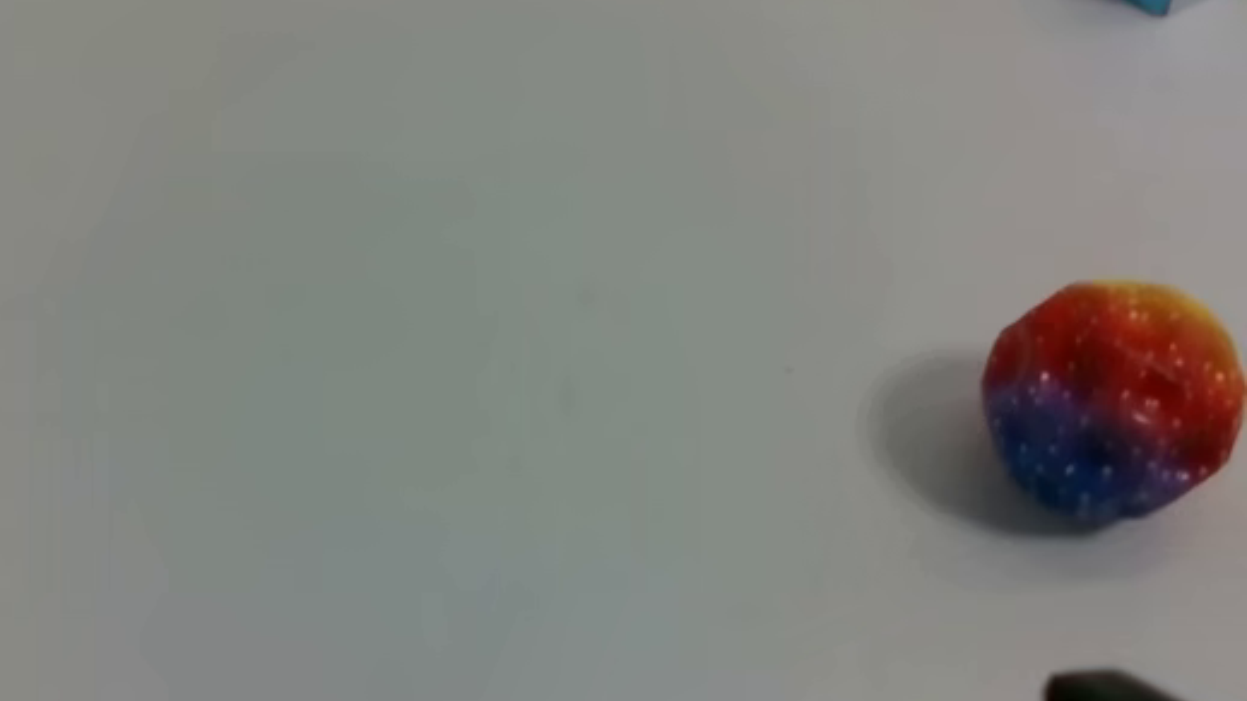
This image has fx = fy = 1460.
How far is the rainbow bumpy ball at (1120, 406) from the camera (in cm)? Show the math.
True size ~ 6.8 cm
Edges: (1061, 289), (1168, 502)
Size in the image = sqrt((1168 - 1061)**2 + (502 - 289)**2) = 238 px
Distance = focal length * true size / size in the image = 1460 * 6.8 / 238 = 41.7 cm
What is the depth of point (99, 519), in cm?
46.8
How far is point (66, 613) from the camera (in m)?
0.445
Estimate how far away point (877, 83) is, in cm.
58.3
